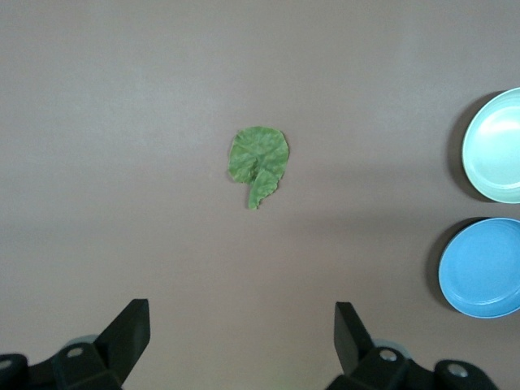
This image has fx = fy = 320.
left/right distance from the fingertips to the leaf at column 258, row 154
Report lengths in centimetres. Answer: Right 0.3 cm.
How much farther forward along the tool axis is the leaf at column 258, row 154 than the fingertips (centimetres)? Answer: ~40.9 cm.
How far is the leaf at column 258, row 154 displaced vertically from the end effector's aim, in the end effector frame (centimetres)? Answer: Up 10.5 cm.
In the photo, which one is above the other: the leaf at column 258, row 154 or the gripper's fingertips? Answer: The leaf at column 258, row 154.
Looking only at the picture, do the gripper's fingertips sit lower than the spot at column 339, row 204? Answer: Yes.
